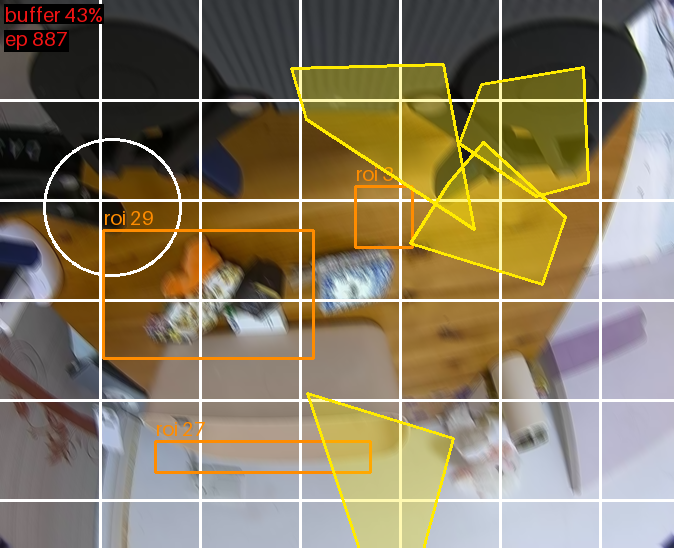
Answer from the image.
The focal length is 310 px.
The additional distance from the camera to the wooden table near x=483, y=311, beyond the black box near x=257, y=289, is ten centimetres.
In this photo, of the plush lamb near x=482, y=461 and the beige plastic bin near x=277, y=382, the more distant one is the plush lamb.
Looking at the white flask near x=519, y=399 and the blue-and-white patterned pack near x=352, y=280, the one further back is the white flask.
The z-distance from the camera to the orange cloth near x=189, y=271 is twenty-four centimetres.
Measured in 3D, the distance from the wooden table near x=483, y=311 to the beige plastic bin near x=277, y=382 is twenty-six centimetres.
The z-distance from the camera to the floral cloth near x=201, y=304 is twenty-five centimetres.
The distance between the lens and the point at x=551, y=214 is twenty-five centimetres.
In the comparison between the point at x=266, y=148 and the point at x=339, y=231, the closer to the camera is the point at x=266, y=148.
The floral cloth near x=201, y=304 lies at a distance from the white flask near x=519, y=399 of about forty-five centimetres.
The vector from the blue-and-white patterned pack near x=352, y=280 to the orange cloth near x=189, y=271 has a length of fourteen centimetres.
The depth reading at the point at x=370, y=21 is four centimetres.
